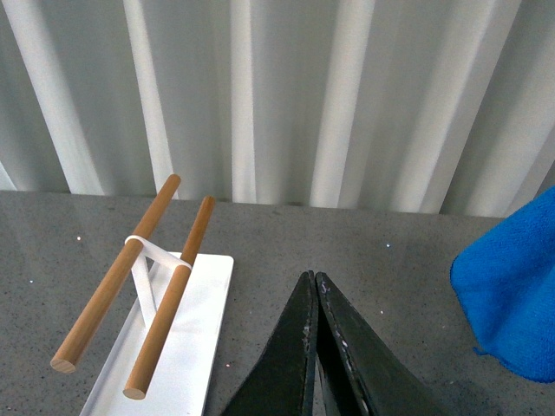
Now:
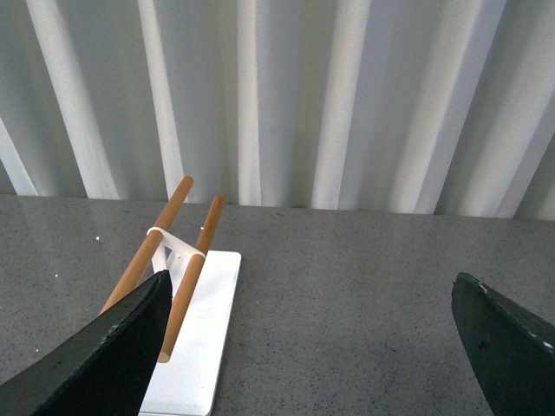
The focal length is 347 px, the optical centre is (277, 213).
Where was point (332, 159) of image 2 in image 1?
[333, 154]
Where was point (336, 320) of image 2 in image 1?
hidden
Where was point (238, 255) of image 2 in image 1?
[231, 259]
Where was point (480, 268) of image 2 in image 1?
hidden
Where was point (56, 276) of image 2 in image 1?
[31, 281]
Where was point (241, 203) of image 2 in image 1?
[235, 200]
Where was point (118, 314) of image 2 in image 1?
on the gripper
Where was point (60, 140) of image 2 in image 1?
[39, 131]
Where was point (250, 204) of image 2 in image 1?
[244, 201]
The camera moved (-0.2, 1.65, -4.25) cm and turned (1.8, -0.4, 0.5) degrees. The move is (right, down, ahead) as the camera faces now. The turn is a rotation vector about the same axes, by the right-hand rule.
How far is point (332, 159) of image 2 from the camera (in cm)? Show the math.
Same point in image 1: (333, 154)
Lens distortion: small
With the camera's turn undone = (333, 154) rotated by (-1.8, 0.4, -0.5) degrees = (335, 165)
Disparity in y = 165 - 159 = 6 px, too small to triangulate
Depth ≈ 62.4 cm
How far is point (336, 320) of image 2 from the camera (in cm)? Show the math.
Same point in image 1: hidden, so can't triangulate
Depth ≈ 44.9 cm
